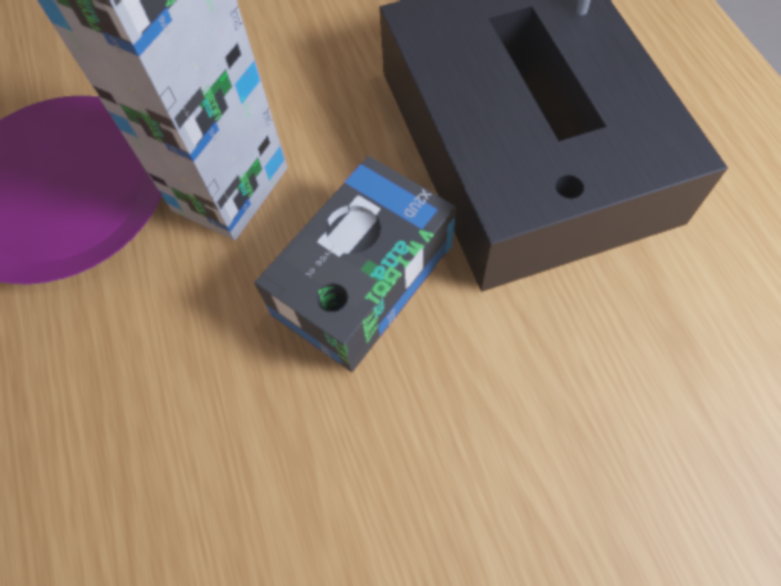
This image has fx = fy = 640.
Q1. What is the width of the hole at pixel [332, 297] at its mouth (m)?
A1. 0.015

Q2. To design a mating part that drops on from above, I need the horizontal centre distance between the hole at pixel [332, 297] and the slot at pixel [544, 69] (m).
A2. 0.167

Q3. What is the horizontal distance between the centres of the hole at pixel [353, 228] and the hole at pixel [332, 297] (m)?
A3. 0.038

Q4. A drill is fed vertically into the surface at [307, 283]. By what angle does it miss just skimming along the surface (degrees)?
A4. 90

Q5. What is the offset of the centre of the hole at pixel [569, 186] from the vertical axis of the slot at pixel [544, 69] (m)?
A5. 0.075

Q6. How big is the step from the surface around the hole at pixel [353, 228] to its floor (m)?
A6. 0.006

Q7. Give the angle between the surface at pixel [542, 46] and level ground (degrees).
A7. 90

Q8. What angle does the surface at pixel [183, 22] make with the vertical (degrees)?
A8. 0

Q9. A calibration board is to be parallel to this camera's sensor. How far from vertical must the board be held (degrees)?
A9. 65

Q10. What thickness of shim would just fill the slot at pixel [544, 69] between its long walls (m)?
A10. 0.027

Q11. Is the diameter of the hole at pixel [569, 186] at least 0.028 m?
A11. no

